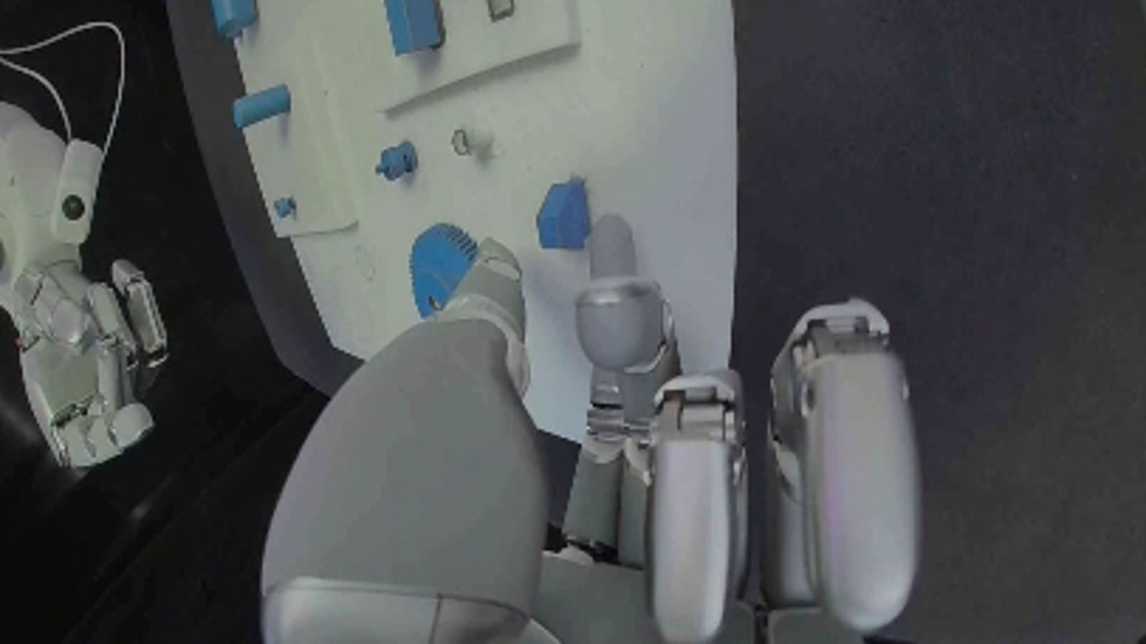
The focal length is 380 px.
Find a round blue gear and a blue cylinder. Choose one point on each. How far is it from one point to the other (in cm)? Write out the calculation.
Round blue gear: at (444, 252), depth: about 19.0 cm
Blue cylinder: at (269, 103), depth: about 19.3 cm
Difference across the image: about 15.7 cm
Depth difference = 19.3 - 19.0 = 0.3 cm
Distance = sqrt(difference across the image^2 + depth difference^2) = sqrt(15.7^2 + 0.3^2) = 15.7 cm
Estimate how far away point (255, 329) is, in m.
0.742
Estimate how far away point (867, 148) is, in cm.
9.0
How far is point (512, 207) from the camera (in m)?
0.171
